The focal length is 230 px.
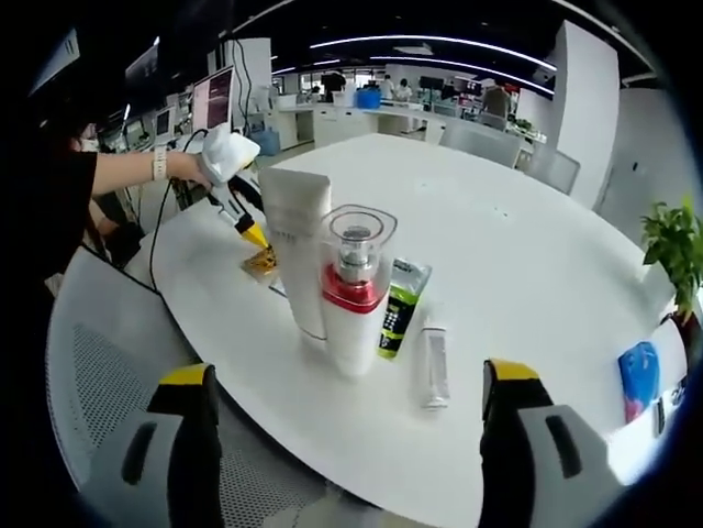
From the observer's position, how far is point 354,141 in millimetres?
925

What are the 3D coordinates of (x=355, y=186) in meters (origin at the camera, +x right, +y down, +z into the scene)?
(0.015, -0.187, 0.541)

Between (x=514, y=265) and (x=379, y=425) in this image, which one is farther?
(x=514, y=265)

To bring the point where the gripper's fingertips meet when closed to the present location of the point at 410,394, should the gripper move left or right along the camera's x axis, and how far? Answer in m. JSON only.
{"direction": "right", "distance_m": 0.049}

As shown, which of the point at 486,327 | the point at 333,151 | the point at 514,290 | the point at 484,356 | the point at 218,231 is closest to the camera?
the point at 484,356

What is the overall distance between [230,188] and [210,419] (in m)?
0.34

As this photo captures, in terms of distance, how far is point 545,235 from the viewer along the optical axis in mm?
400

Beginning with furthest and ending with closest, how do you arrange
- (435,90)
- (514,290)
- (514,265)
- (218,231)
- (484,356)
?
(435,90), (218,231), (514,265), (514,290), (484,356)

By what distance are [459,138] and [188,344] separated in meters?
1.33

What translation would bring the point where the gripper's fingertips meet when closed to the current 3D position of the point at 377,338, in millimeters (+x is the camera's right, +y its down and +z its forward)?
(10, 2, 44)

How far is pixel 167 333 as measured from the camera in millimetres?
239

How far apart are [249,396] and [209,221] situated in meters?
0.40

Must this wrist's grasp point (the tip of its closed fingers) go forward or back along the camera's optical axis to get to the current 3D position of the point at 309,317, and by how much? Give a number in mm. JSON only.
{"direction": "forward", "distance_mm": 67}

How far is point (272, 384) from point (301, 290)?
113 millimetres

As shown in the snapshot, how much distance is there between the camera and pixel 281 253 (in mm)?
161

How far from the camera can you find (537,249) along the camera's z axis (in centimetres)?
36.2

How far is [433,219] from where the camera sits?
0.43 m

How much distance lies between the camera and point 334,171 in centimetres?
62.6

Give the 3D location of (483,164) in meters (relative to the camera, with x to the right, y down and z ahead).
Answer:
(0.548, -0.403, 0.765)

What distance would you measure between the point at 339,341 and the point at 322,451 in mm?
111

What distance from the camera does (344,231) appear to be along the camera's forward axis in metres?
0.12

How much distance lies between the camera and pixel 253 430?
17.0cm

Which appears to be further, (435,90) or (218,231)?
(435,90)

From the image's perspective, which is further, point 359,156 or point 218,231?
point 359,156

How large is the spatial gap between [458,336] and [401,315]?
7.5 centimetres

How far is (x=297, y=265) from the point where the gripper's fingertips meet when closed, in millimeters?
79

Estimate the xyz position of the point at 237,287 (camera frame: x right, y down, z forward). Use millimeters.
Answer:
(-158, 34, 303)
